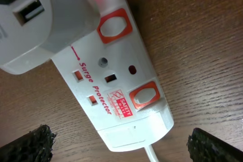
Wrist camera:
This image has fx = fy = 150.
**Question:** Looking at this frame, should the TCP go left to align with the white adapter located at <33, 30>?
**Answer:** yes

